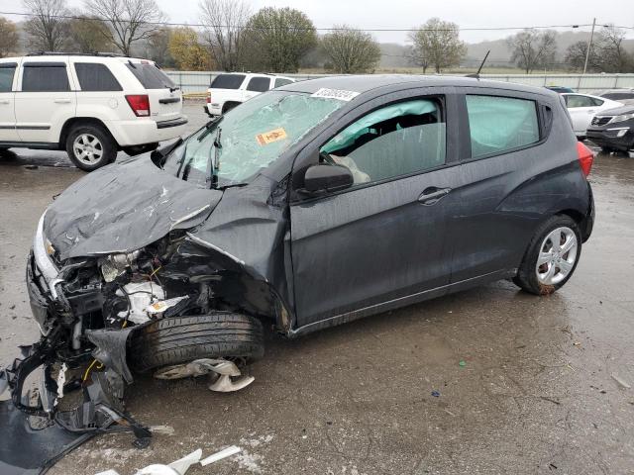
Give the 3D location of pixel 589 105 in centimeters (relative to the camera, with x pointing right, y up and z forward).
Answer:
(826, 400, 1563)

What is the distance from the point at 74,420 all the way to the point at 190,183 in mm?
1421

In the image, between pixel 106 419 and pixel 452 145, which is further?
pixel 452 145

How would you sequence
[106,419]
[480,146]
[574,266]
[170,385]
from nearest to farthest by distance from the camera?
1. [106,419]
2. [170,385]
3. [480,146]
4. [574,266]

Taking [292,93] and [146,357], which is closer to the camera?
[146,357]

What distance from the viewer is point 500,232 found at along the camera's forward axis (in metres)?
3.67

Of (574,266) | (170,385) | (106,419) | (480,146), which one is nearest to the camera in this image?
(106,419)

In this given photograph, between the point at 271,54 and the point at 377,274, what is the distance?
157 feet

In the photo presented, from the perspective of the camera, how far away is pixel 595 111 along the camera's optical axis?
15.3 metres

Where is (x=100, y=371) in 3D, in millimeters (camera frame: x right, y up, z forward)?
(-1174, -728, 2803)

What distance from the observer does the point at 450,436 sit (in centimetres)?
260

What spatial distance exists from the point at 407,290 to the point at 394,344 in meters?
0.39

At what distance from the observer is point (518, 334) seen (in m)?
3.64

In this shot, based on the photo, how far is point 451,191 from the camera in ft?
11.0

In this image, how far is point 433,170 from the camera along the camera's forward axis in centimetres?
333

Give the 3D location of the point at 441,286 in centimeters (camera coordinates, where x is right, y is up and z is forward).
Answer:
(85, -33, 353)

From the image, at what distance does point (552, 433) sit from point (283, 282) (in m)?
1.58

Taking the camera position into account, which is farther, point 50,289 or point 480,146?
point 480,146

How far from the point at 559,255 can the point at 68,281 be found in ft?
11.6

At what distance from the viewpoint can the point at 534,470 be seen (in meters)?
2.38

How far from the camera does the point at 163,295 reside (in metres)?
2.71

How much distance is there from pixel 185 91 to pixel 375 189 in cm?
3477

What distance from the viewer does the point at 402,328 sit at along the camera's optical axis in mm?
3668
